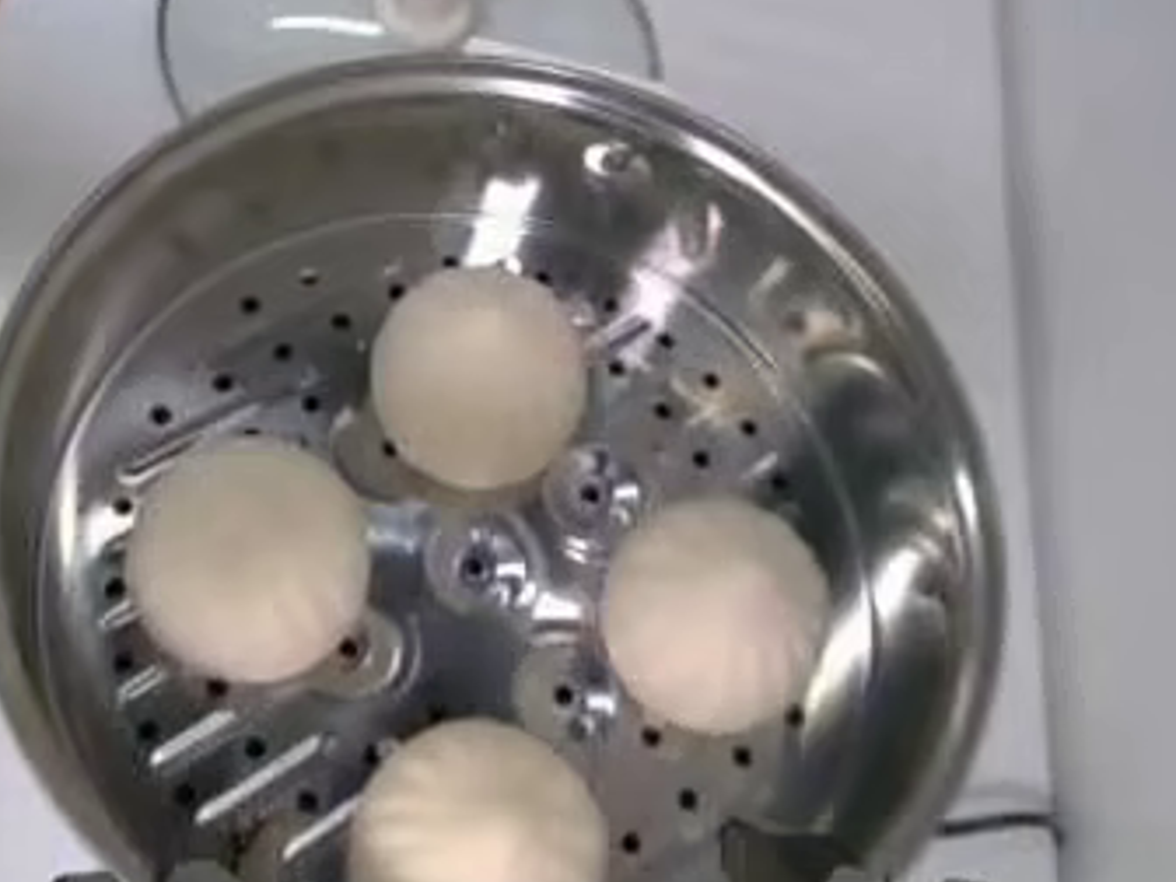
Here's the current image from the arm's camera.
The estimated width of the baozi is 0.07 m.
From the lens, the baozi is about 0.37 m away.
